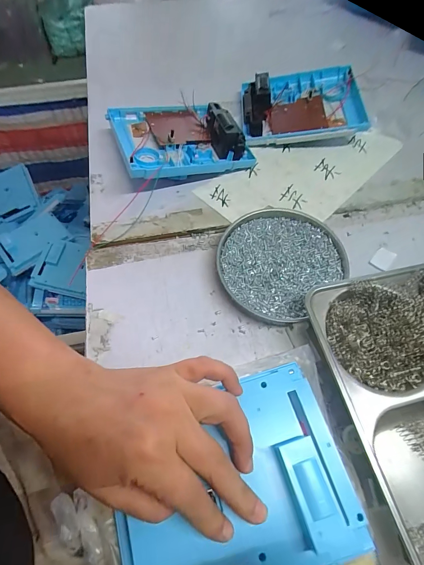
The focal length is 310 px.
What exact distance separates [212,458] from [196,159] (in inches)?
13.34

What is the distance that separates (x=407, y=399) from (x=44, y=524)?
335mm

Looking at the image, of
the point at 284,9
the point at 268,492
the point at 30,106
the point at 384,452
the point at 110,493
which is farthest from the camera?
the point at 30,106

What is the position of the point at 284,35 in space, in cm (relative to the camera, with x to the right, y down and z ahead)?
(15.9, -53.9, 68.5)

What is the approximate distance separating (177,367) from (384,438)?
19.3 cm

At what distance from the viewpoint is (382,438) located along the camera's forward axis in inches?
10.62

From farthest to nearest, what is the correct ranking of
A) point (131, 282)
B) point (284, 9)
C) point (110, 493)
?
point (284, 9), point (131, 282), point (110, 493)

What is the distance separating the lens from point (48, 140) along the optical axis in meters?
1.035

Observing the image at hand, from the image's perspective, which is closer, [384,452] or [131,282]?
[384,452]

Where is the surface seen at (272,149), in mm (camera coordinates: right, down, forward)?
(85, -188, 444)

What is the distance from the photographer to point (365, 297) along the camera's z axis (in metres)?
0.301

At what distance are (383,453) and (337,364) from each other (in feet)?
0.266

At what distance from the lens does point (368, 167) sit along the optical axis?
429 millimetres

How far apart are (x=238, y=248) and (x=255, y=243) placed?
0.074ft

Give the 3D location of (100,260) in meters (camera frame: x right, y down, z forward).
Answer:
(-0.127, -0.025, 0.359)

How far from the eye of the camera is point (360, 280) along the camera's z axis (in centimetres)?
30.6

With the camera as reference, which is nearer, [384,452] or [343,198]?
[384,452]

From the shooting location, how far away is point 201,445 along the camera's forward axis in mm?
189

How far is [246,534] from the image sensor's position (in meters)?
0.203

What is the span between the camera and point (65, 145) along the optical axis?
41.45 inches

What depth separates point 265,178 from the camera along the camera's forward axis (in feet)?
1.368

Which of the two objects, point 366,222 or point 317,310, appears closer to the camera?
point 317,310

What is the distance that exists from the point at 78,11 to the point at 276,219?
1607 mm
